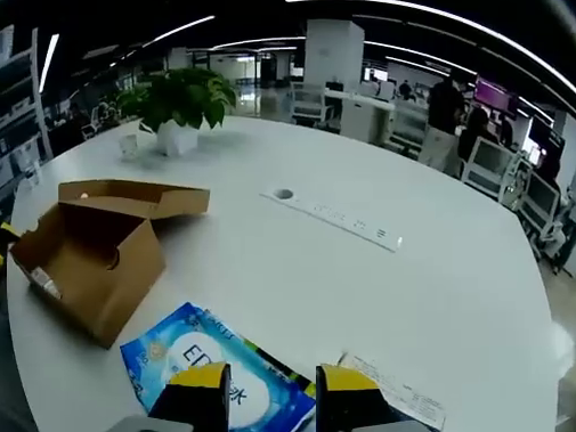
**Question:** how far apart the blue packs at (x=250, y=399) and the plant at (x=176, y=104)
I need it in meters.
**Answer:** 0.715m

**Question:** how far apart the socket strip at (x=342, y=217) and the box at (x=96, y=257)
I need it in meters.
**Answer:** 0.463m

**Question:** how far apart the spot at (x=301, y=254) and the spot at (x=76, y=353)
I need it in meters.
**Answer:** 0.358m

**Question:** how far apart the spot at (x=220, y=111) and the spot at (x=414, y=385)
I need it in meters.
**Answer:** 0.756m

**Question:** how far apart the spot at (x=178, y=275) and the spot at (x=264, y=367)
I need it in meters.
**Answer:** 0.194m

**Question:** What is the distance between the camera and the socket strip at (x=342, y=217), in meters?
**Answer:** 0.458m

